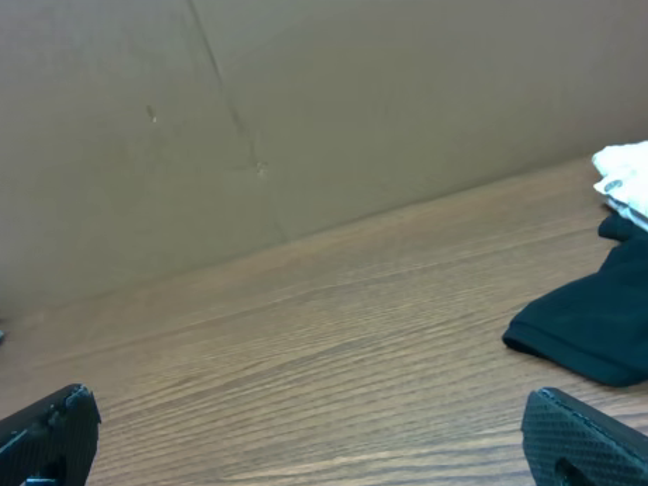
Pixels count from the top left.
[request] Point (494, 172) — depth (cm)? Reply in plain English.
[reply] In camera coordinates, point (494, 172) has a depth of 61.2 cm.
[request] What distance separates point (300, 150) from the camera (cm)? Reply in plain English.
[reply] Seen from the camera, point (300, 150) lies at a depth of 59.4 cm.
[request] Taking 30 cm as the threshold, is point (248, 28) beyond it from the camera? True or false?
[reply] true
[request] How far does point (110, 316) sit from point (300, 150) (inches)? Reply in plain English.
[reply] The segment joining point (300, 150) and point (110, 316) has a length of 13.8 in.
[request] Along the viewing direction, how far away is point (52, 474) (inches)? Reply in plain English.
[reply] The distance between the lens and point (52, 474) is 3.1 in.
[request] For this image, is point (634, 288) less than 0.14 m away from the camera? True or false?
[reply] false
